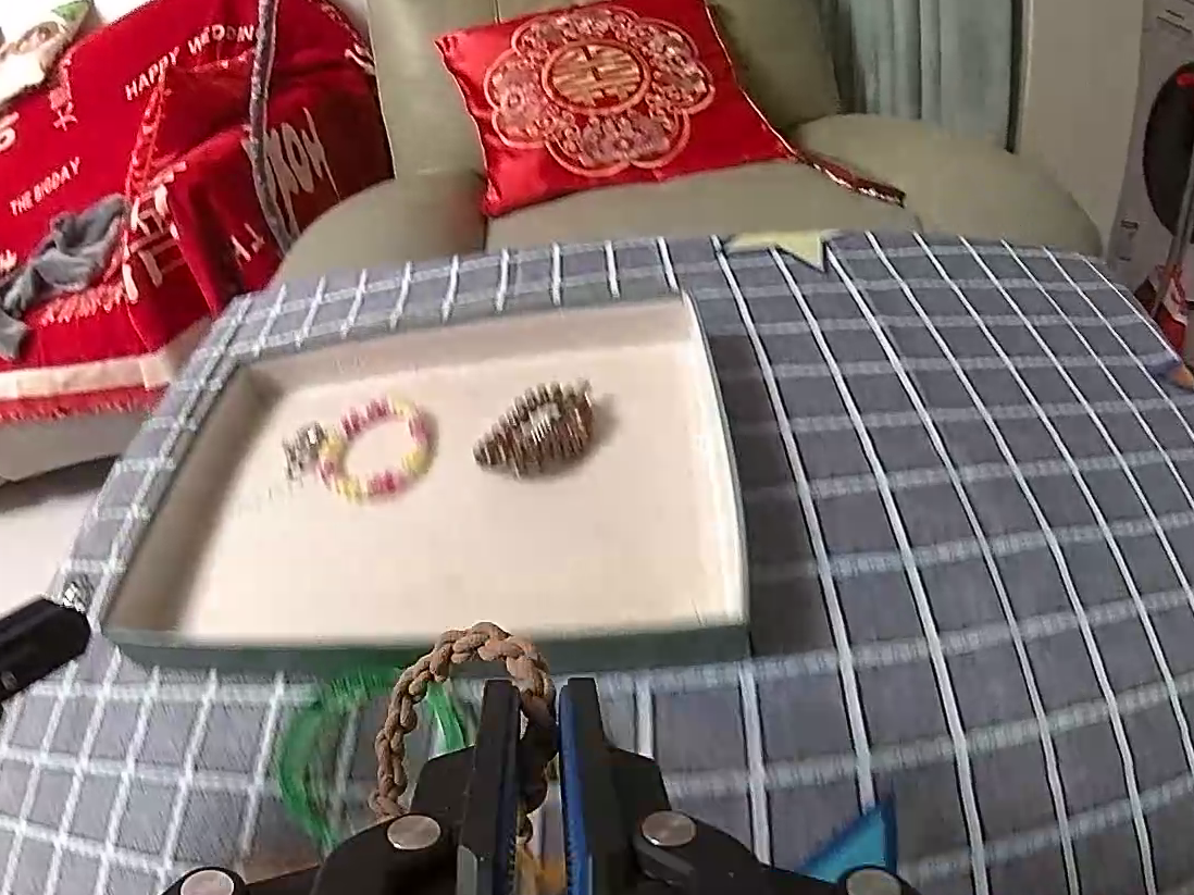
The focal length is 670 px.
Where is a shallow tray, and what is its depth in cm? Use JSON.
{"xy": [613, 559], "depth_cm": 28.1}
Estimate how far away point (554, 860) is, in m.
0.210
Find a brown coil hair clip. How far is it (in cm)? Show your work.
Pixel: (547, 432)
Endpoints: (474, 450), (593, 413)
Size in the image = √((593 − 474)² + (450 − 413)²) = 125 px
Actual size ≈ 6.1 cm
Depth = focal length × actual size ÷ size in the image = 670 × 6.1 ÷ 125 = 32.7 cm
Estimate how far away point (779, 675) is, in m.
0.235
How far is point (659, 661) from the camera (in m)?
0.241
